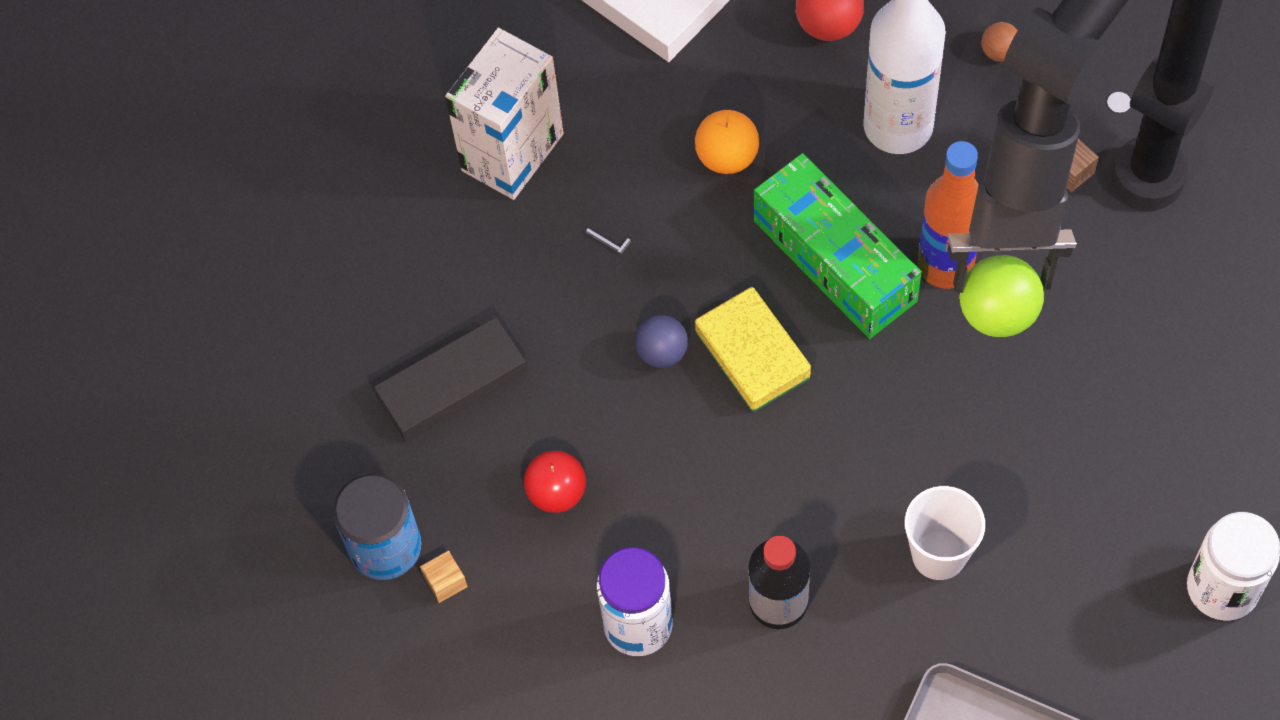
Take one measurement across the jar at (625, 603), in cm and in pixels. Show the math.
True size ≈ 6.6 cm
Endpoints: (600, 607), (669, 596)
Size in the image = √((669 - 600)² + (607 - 596)²) = 70 px
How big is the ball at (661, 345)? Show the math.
True size ≈ 5.3 cm
Endpoints: (661, 315), (661, 367)
Size in the image = 367 - 315 = 52 px
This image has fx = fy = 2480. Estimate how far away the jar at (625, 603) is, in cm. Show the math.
Distance from the camera = focal length · true size / size in the image = 2480 · 6.6 / 70 = 233.8 cm
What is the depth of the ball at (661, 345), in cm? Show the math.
Distance from the camera = focal length · true size / size in the image = 2480 · 5.3 / 52 = 252.8 cm
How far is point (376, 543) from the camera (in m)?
2.408
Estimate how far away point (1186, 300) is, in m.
2.598
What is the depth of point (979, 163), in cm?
267.7
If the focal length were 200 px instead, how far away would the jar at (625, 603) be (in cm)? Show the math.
Distance from the camera = focal length · true size / size in the image = 200 · 6.6 / 70 = 18.9 cm
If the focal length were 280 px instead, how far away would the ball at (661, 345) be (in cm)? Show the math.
Distance from the camera = focal length · true size / size in the image = 280 · 5.3 / 52 = 28.5 cm
